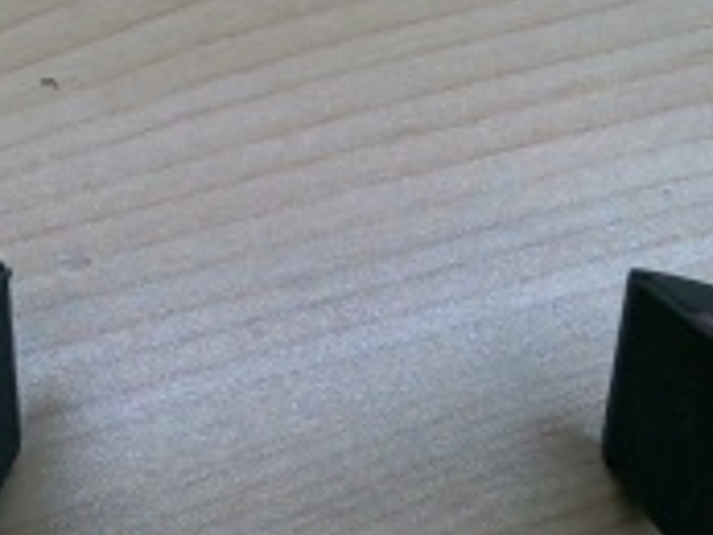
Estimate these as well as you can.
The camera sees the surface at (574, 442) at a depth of 114 mm.
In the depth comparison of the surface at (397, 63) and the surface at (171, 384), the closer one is the surface at (171, 384).
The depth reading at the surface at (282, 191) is 126 mm.
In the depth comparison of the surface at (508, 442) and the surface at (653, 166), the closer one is the surface at (508, 442).
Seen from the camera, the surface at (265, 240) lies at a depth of 122 mm.
